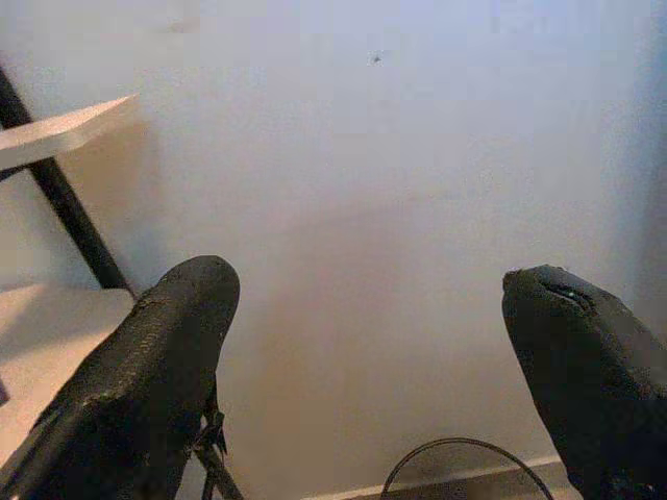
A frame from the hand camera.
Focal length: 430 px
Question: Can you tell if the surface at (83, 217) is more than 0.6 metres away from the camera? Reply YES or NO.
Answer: NO

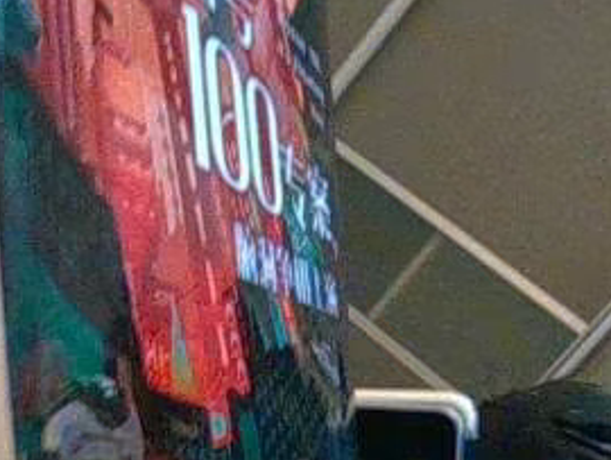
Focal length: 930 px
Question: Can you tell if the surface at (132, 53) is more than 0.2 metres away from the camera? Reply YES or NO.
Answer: NO

